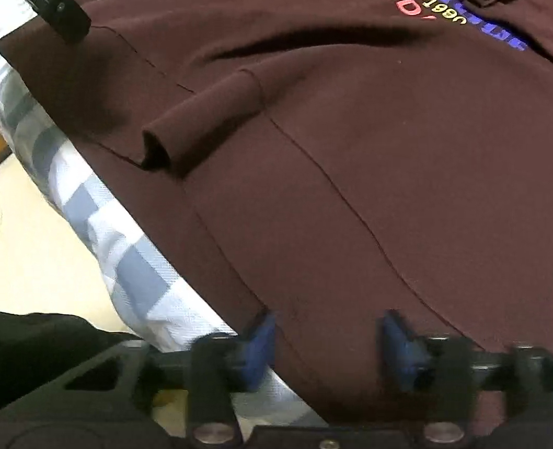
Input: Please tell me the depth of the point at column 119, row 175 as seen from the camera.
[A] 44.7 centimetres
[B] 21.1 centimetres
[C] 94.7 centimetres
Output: B
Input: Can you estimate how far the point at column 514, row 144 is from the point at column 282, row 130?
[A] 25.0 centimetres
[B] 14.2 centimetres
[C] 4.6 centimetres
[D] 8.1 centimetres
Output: B
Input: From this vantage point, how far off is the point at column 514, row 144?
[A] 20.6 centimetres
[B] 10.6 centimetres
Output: A
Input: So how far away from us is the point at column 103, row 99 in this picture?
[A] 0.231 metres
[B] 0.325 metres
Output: A
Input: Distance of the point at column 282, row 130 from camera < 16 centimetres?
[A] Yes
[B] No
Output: B
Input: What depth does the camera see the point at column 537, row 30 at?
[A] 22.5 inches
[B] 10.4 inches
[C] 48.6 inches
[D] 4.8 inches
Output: B
